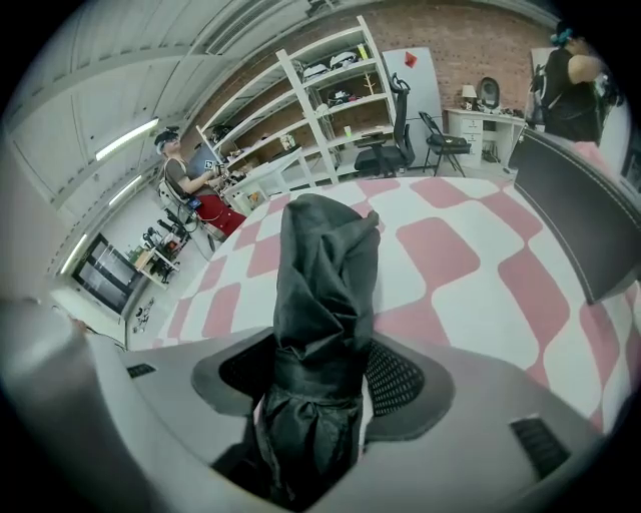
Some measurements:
How far does the camera sit from the spot at pixel <396, 204>? 0.20 m
How far does the camera sit from the spot at pixel <347, 145>? 2.34 m
How far does the camera sit from the spot at pixel <264, 139>? 2.02 m
